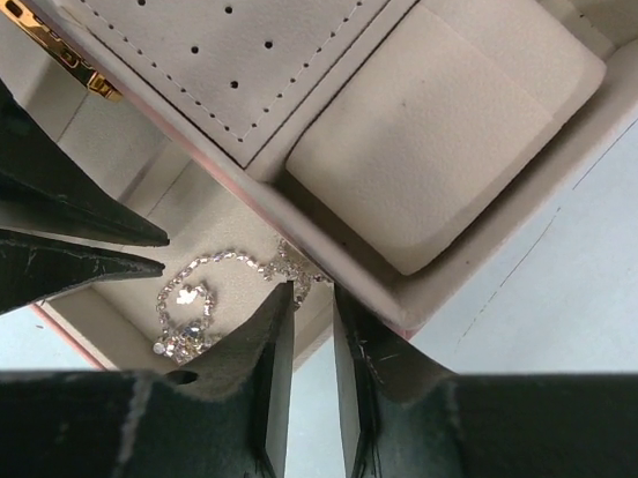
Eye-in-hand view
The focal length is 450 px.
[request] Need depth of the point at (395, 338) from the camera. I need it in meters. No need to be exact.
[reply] Its depth is about 0.09 m.
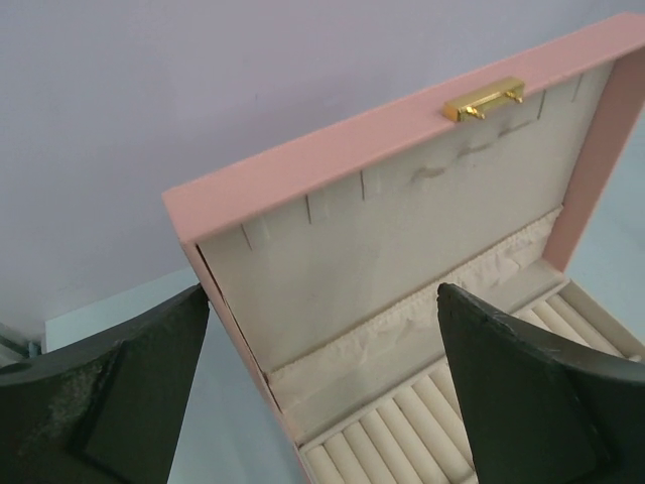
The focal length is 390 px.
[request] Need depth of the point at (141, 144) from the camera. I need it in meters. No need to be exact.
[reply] Its depth is about 0.27 m.
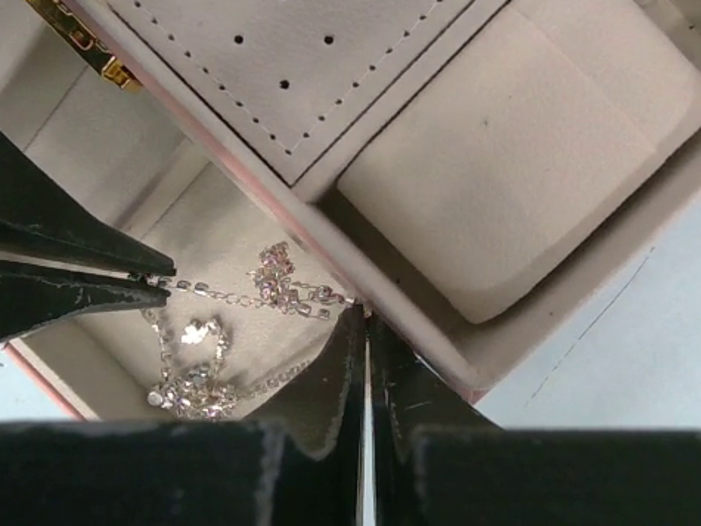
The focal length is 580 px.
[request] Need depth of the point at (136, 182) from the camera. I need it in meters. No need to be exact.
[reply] Its depth is about 0.18 m.
